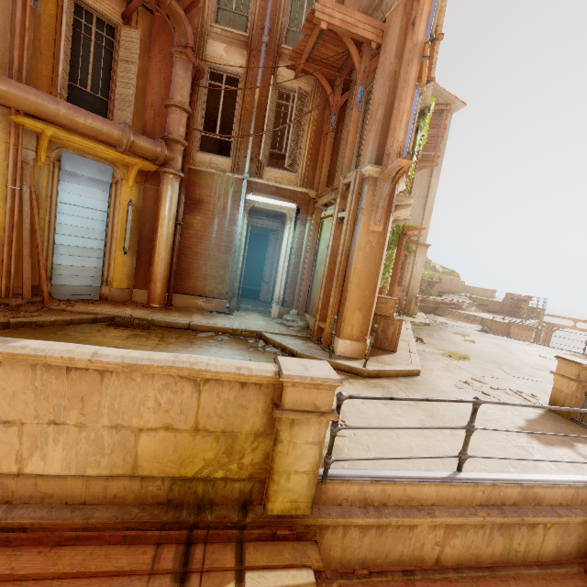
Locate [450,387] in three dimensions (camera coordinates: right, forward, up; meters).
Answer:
(3.61, 6.73, -2.16)

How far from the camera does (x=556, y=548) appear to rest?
3.72 metres

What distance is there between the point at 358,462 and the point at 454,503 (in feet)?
3.97

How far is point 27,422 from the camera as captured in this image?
256 centimetres

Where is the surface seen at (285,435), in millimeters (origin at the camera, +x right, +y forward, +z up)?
(-77, 2885, -1393)

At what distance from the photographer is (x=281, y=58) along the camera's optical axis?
9461mm

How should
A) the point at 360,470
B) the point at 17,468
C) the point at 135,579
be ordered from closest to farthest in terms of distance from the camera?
the point at 135,579 < the point at 17,468 < the point at 360,470

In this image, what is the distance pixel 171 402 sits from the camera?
275 centimetres

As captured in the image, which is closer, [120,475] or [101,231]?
[120,475]

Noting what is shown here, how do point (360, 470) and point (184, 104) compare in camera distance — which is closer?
point (360, 470)

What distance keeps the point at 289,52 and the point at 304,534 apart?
1225 centimetres

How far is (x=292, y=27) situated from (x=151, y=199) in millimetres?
7324

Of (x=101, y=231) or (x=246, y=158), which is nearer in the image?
(x=101, y=231)

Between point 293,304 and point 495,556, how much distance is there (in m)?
7.74

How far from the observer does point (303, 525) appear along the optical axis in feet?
10.0

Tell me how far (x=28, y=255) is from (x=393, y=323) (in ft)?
30.9

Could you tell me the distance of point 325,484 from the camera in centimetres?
314

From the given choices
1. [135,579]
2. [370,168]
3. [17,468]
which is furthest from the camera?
[370,168]

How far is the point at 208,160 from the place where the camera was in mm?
9586

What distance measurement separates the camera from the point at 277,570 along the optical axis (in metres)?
2.68

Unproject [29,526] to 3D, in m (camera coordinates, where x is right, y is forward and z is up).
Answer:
(-2.31, 2.57, -2.03)

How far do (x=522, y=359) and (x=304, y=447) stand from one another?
12129 millimetres

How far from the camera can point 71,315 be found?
6.91m
